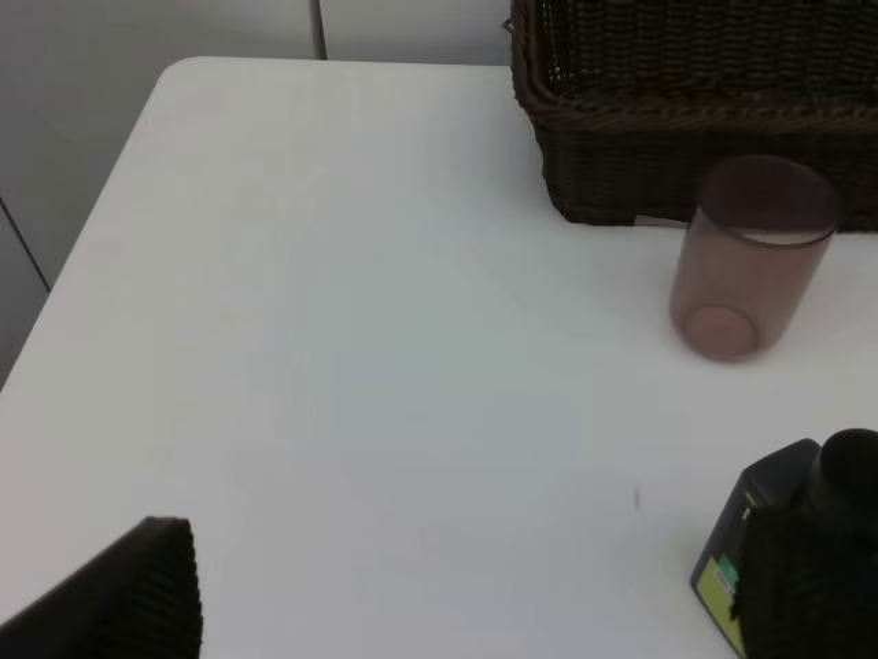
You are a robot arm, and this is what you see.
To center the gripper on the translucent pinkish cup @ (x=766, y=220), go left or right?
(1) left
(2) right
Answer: (2) right
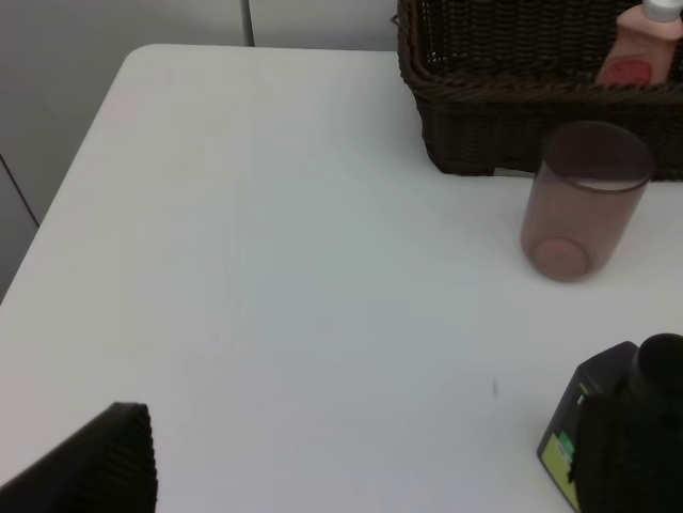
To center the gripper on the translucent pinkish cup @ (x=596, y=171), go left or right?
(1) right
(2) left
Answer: (1) right
